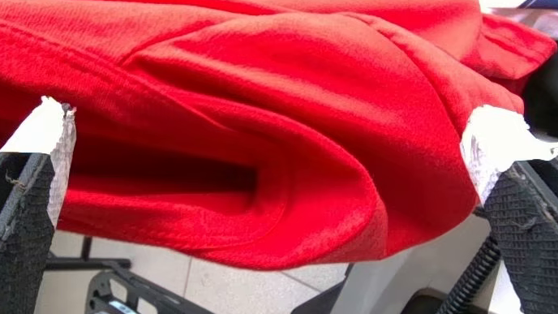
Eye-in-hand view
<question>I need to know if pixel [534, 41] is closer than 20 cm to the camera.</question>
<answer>no</answer>
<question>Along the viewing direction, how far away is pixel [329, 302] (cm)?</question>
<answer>approx. 69.0 cm</answer>
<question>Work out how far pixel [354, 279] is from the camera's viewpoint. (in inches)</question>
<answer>approx. 25.9 in</answer>
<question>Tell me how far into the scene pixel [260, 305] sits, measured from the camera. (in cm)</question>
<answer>approx. 108.4 cm</answer>
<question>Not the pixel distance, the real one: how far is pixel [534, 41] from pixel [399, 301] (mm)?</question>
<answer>approx. 314 mm</answer>
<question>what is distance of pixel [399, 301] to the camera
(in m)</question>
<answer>approx. 0.607 m</answer>
